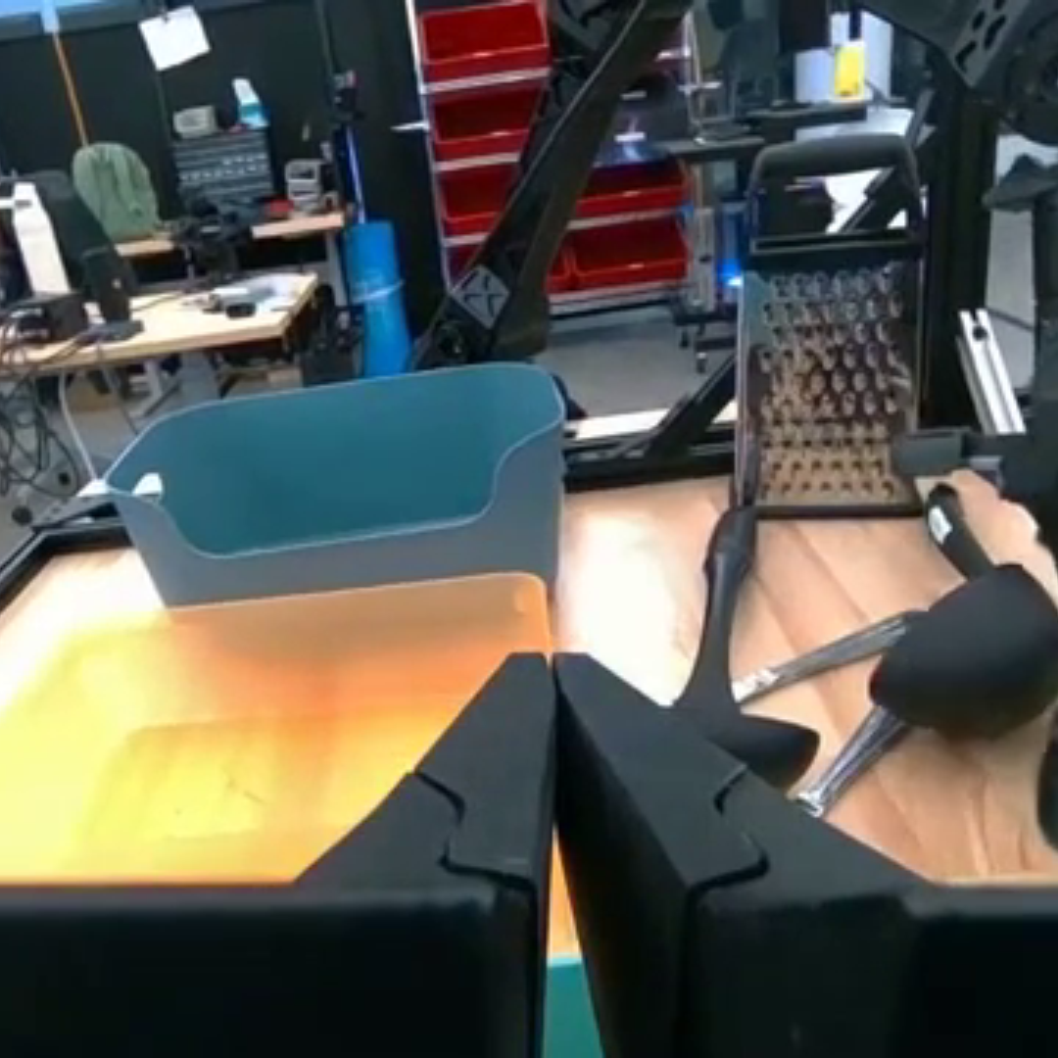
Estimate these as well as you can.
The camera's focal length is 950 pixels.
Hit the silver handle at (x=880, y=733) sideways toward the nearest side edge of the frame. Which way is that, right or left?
right
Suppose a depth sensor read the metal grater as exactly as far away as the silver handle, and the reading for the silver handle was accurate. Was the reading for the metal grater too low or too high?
too low
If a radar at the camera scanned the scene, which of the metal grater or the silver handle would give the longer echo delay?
the metal grater
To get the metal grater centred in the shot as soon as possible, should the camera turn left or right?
right
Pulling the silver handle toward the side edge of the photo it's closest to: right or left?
right
